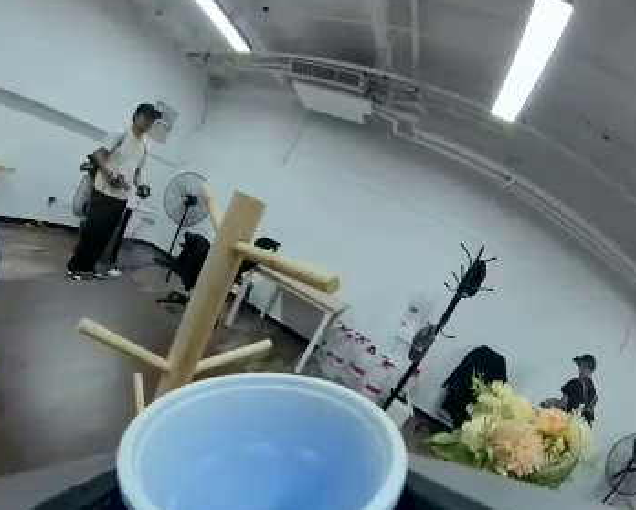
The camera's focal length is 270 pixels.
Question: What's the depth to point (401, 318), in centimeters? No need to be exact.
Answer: 305

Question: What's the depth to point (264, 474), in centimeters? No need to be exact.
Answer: 6

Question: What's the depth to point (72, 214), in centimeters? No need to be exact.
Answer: 278

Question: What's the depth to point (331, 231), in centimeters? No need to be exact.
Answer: 343

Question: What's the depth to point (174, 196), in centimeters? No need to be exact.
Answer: 369

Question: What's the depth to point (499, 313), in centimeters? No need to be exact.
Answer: 280

